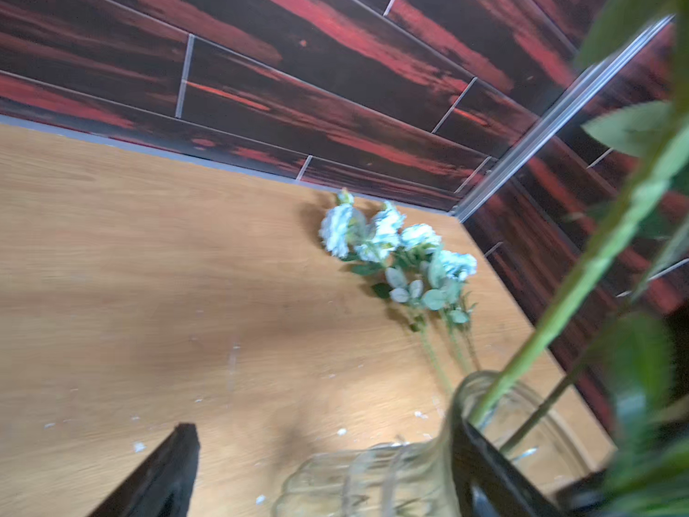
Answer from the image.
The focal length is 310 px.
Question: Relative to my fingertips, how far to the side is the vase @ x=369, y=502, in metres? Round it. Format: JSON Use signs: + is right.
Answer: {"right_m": 0.03}

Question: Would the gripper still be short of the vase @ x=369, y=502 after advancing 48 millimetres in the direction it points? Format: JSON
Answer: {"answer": false}

